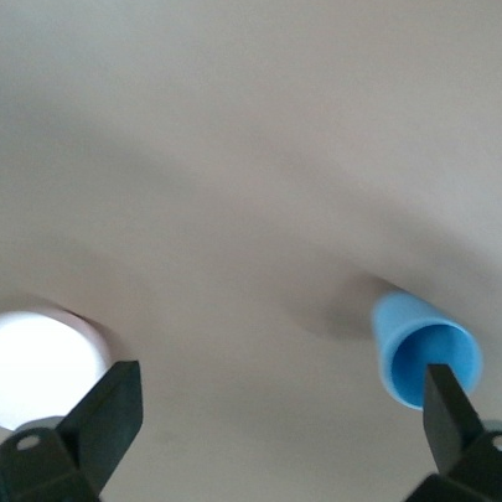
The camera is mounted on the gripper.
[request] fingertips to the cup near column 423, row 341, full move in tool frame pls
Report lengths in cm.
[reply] 11.3 to the right / 8.5 down / 27.7 forward
